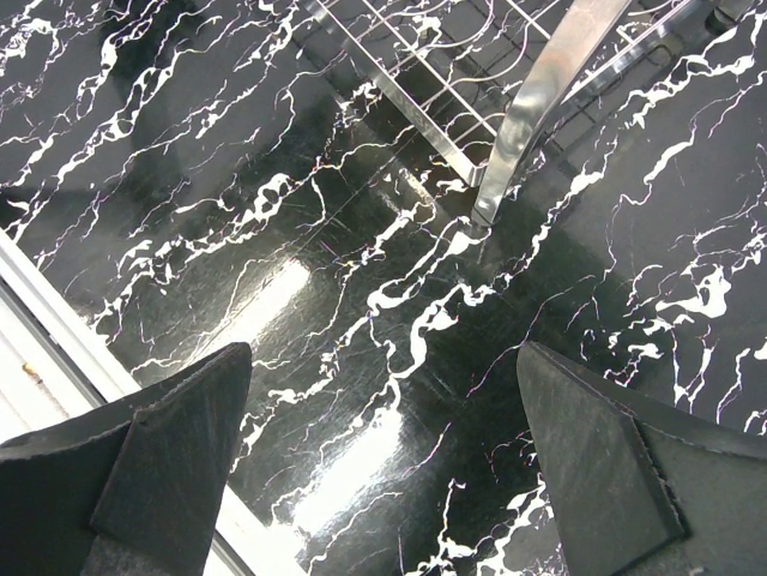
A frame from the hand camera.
<question>Relative to my fingertips, how far to the side is the rack near (x=539, y=109)?</question>
<answer>Right: 7.2 cm.</answer>
<question>Teleop check — nudging the hand 20 cm forward, would it still be short of the rack near (x=539, y=109)? Yes or no?</question>
<answer>No.</answer>
